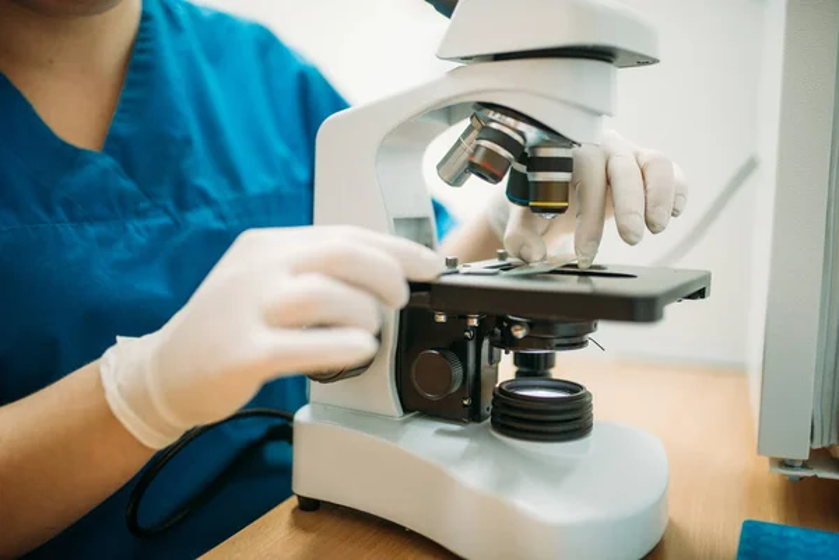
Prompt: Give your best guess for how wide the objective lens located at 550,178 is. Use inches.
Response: It's about 0.8 inches across.

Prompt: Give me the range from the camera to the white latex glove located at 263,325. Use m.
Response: Somewhere near 0.432 meters.

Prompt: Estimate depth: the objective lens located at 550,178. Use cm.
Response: The depth is 51.4 centimeters.

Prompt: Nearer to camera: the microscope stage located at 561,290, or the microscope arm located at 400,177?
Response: the microscope stage

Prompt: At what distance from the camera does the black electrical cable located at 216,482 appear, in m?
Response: Estimated at 0.621 meters.

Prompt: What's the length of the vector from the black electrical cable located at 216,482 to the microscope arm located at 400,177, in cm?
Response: 22.0 centimeters or so.

